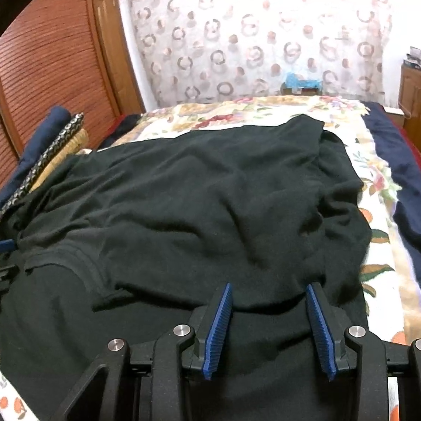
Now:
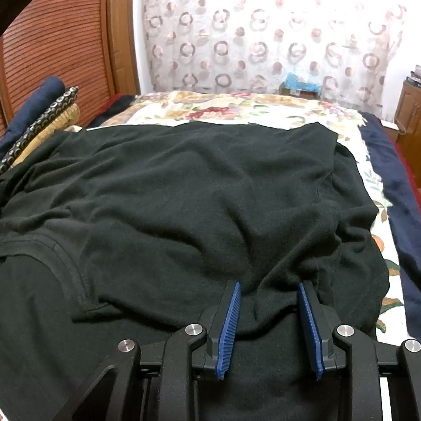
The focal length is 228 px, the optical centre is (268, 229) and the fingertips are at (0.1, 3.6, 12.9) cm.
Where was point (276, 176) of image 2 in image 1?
[267, 166]
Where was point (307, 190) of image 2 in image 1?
[293, 175]
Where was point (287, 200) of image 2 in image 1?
[275, 185]
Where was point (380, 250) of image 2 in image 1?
[367, 222]
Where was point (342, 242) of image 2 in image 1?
[326, 217]
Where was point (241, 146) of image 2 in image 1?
[235, 145]
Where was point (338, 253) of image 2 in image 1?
[322, 227]
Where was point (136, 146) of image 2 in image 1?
[143, 158]
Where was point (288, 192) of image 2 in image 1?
[276, 178]
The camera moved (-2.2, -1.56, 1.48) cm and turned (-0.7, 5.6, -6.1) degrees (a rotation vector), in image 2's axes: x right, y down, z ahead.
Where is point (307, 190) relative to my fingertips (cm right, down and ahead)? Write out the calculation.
Match in image 1: (293, 175)
Lens distortion: small
Corrected for the turn = (293, 175) rotated by (0.7, -5.6, 6.1) degrees = (276, 174)
Parallax in x = 276 - 307 = -31 px
Pixels from centre = 276 - 268 = 8 px
Depth = (focal length * move right - pixels from centre * move ahead) / parallax = (228 * (-2.2) - 8 * 1.48) / (-31) = (-501.6 - 11.84) / (-31) = -513.44 / (-31) = 16.6 cm
Right of the camera = (x - centre x) * depth / focal length = (307 - 268) * 16.6 / 228 = 2.8 cm
Down from the camera = (y - centre y) * depth / focal length = (190 - 229) * 16.6 / 228 = -2.8 cm
From the fingertips = (right, down, depth) - fingertips = (2.8, -2.8, 16.6) - (0.1, 3.6, 12.9) = (2.7, -6.4, 3.7) cm
Between the fingers? no
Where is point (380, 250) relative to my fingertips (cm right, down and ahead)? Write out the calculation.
Match in image 1: (367, 222)
Lens distortion: too large to triangulate
Depth by eye ≈ 14.4 cm
Right of the camera ≈ 7.8 cm
Down from the camera ≈ 1.5 cm
From the fingertips = (right, down, depth) - fingertips = (7.8, 1.5, 14.4) - (0.1, 3.6, 12.9) = (7.7, -2.1, 1.5) cm
Between the fingers? no
